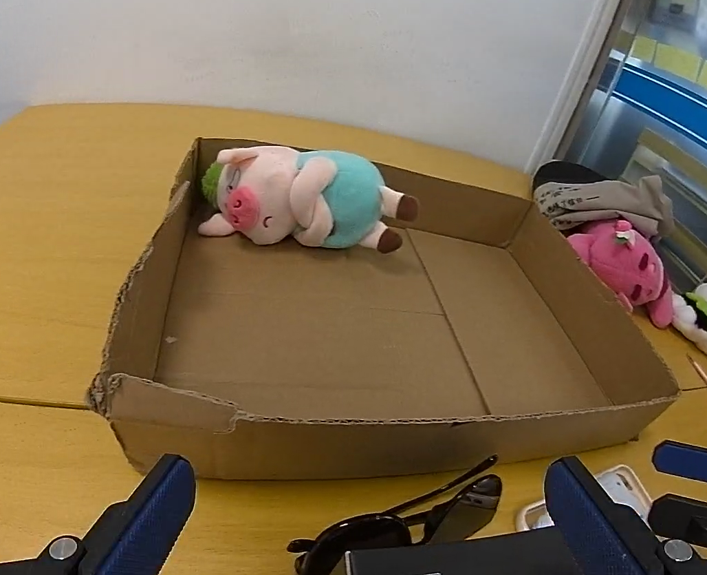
shallow brown cardboard tray position in the image: 384,445
